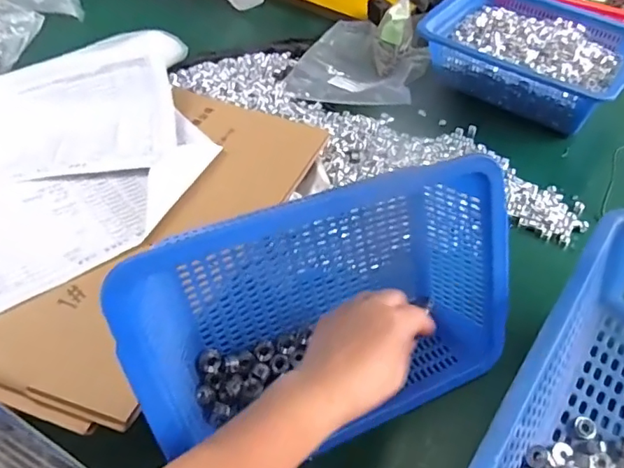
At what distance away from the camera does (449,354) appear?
1.667ft

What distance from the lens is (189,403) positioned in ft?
1.467

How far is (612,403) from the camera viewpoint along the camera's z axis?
464 mm

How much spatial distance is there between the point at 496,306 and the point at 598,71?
1.582ft

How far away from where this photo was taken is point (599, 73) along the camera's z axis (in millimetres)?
726

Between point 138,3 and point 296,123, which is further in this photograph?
point 138,3

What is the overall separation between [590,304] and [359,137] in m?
0.377

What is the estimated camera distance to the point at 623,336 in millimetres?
494

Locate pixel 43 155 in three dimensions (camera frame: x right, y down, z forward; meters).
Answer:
(-0.295, -0.087, 0.641)

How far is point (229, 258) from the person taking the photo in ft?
1.534

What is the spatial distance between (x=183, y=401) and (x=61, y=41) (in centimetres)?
71.9

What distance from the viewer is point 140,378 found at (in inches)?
14.90

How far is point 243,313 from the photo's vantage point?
494 millimetres

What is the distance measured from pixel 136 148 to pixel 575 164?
0.605m

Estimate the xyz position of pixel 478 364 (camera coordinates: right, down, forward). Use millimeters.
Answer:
(160, 126, 481)

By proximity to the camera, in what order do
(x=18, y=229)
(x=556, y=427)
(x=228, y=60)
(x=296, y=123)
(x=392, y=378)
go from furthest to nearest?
(x=228, y=60)
(x=296, y=123)
(x=18, y=229)
(x=556, y=427)
(x=392, y=378)

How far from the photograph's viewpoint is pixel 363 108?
786mm

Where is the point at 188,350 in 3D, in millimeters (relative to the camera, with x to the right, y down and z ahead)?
(-102, 100, 465)

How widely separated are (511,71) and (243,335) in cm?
53.5

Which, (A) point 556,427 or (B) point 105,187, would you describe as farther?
(B) point 105,187

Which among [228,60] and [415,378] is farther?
[228,60]

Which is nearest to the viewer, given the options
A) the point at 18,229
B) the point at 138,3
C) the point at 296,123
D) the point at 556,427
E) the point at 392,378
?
the point at 392,378

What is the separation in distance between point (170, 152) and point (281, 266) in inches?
9.14
